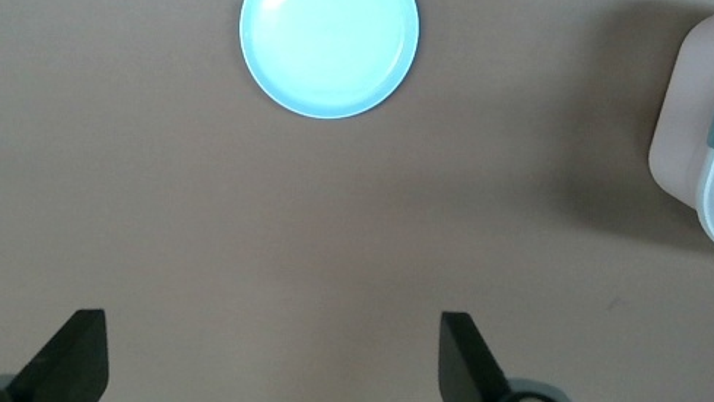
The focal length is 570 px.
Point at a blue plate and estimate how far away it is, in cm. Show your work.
Pixel: (327, 24)
Edges: (240, 27), (418, 27)
Size in pixels = 418 - 240 = 178 px
Actual size ≈ 18.5 cm
Depth = focal length * actual size / size in pixels = 570 * 18.5 / 178 = 59.2 cm
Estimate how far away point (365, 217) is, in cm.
63.8
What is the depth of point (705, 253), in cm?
62.6
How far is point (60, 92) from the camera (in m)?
0.630
